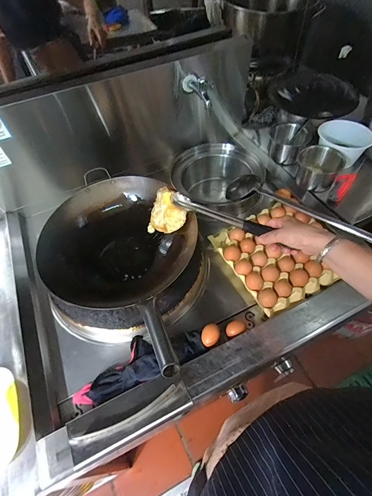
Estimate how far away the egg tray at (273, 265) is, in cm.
74.9
